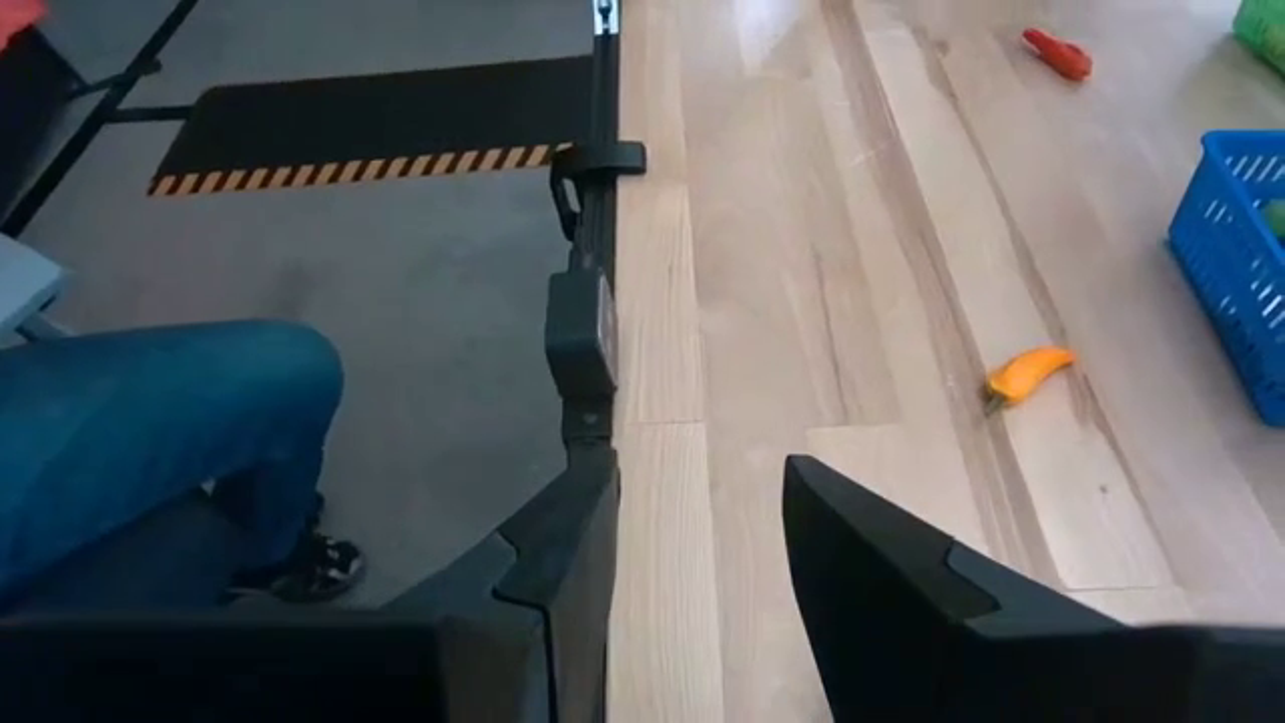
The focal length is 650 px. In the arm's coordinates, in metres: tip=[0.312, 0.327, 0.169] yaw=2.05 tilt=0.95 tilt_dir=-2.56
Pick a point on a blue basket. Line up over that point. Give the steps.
Blue basket: at (1229, 252)
Where the gripper would land: (735, 661)
Gap right in the image ≈ 0.247 m
Gap up in the image ≈ 0.170 m
Image right, in the arm's axes = (cos(yaw), sin(yaw)) = (cos(2.05), sin(2.05)) = (-0.461, 0.887)
Image up, in the arm's axes = (-sin(yaw), cos(yaw)) = (-0.887, -0.461)
Move = gap right × image right + gap up × image up = 0.247 × (-0.461, 0.887) + 0.170 × (-0.887, -0.461) = (-0.265, 0.141) m
Target = tip + move = (0.312, 0.327) + (-0.265, 0.141) = (0.047, 0.468) m
Distance to move = √((-0.265)² + 0.141²) = 0.300 m
Lined up already (within 0.02 m)? 0.300 ≥ 0.02, so no
